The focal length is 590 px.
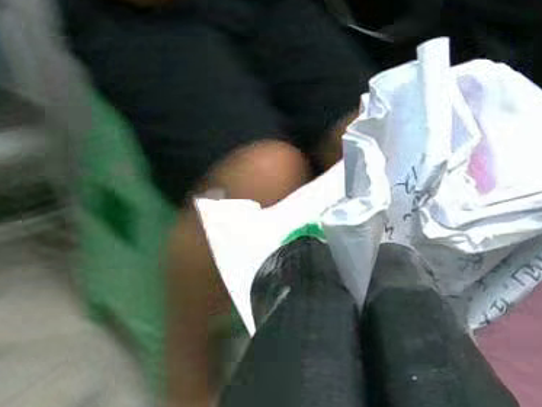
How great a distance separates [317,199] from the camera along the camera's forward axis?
12.6cm

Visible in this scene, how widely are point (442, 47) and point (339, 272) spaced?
0.188 ft

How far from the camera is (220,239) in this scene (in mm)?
130

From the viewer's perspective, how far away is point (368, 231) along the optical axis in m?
0.080

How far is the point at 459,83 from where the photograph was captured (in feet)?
0.393

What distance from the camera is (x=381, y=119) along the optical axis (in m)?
0.108

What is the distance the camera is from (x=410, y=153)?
0.106m

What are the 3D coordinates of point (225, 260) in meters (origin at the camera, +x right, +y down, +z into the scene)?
(-0.009, 0.012, 0.125)

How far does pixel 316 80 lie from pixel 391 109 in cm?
76.3

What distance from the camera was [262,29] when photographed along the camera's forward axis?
878 millimetres

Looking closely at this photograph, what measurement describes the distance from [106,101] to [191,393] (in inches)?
17.92

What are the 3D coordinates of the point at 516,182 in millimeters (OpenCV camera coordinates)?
(45, -4, 107)

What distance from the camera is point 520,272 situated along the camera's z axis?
11.3 cm

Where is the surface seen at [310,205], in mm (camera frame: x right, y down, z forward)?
(8, 1, 126)

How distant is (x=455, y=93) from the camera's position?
11.2 cm
